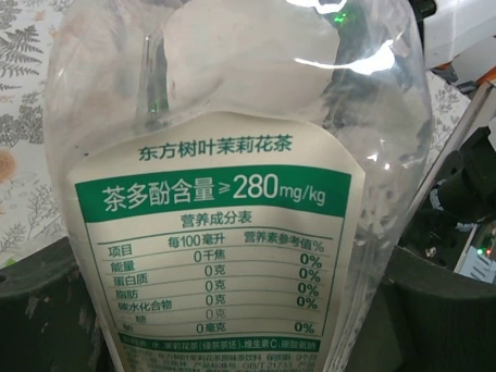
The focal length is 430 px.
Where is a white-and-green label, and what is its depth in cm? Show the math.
Location: (220, 217)
Endpoints: (93, 259), (348, 259)
Span in pixels = 348 - 93 = 255 px
Actual span ~ 4.3 cm
Distance from the camera = focal length * actual span / span in pixels = 430 * 4.3 / 255 = 7.3 cm
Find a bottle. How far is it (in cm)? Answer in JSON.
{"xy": [239, 113], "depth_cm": 6.1}
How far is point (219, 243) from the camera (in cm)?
7.0
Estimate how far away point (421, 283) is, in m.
0.069
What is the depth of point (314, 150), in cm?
6.3
